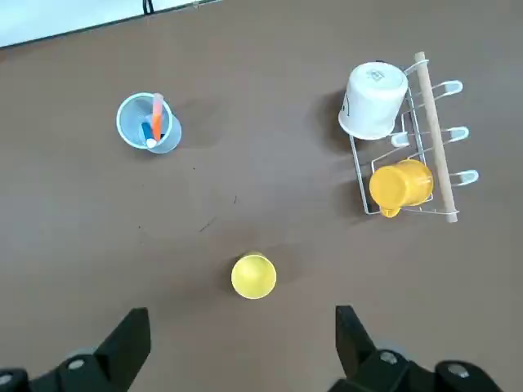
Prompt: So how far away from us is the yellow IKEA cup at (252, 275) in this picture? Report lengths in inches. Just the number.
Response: 23.8

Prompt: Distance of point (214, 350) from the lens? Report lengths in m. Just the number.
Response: 0.623

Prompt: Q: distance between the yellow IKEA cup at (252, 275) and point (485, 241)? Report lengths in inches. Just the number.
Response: 18.6

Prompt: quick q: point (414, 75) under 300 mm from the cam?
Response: no

